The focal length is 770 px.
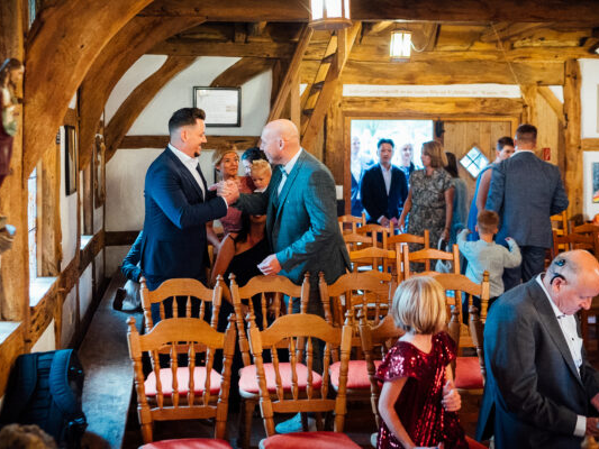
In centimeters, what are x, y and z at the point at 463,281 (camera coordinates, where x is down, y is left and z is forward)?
(30, -88, 412)

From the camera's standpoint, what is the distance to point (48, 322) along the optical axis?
173 inches

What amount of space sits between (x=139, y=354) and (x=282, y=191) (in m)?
1.62

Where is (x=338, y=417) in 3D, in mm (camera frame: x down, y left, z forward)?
(792, -162, 3156)

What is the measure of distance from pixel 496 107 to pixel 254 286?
6986 millimetres

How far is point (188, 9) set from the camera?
6520 millimetres

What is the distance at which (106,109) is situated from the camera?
8.63 meters

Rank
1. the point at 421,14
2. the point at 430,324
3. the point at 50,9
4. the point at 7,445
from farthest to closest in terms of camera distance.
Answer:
the point at 421,14 > the point at 50,9 > the point at 430,324 > the point at 7,445

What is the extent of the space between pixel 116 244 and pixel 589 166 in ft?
20.7

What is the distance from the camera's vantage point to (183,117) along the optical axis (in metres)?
4.24

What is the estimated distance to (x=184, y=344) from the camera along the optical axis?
4304 millimetres

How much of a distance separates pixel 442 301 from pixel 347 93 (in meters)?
7.52

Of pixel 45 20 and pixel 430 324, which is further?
pixel 45 20

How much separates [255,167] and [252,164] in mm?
109

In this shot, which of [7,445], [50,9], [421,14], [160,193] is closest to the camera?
[7,445]

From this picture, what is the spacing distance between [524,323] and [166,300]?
259 cm

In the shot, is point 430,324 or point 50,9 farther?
point 50,9

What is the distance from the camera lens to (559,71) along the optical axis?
1028cm

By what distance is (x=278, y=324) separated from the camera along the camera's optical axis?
3120mm

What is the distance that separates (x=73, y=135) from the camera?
19.5 feet

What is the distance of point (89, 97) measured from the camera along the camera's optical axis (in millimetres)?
6451

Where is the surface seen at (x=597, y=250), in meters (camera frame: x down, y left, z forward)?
(0.23, -2.56, 6.62)
